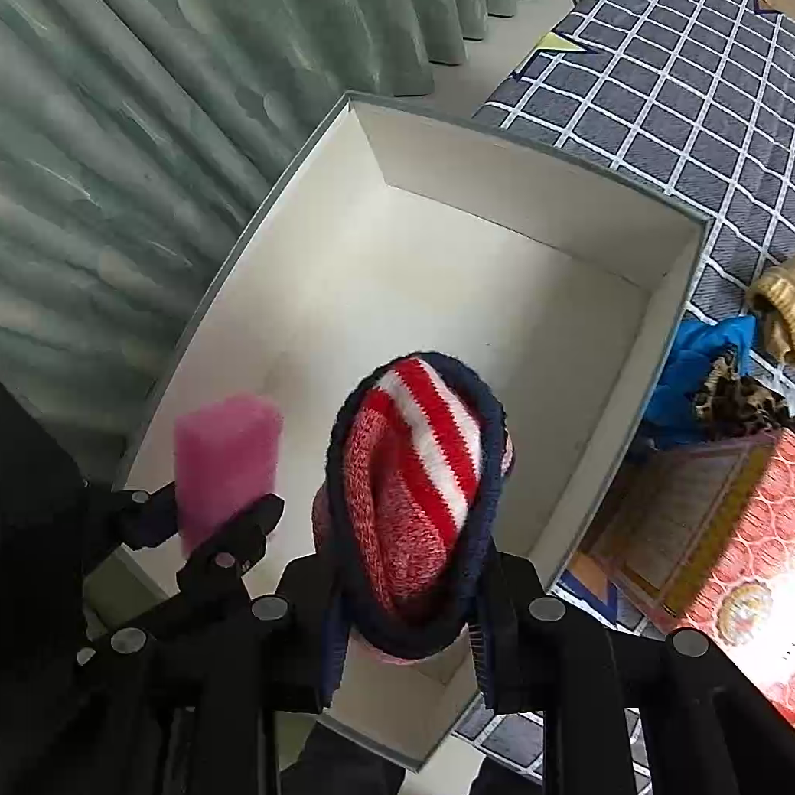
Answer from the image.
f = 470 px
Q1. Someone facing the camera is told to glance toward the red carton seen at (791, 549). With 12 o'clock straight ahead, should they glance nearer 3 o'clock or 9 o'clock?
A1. 9 o'clock

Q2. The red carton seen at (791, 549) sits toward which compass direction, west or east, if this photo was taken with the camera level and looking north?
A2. east

